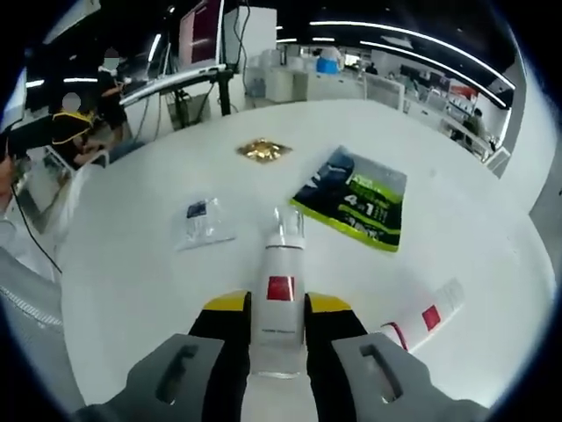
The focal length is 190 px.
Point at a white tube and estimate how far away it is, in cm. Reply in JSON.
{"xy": [281, 299], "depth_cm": 9.7}
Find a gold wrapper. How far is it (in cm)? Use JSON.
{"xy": [262, 149], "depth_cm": 27.2}
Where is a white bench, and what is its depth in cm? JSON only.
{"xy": [132, 291], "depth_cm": 11.5}
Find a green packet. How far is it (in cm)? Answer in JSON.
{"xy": [356, 198], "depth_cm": 19.4}
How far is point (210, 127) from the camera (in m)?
0.362
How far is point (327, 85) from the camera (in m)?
2.017
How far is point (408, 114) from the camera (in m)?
1.460
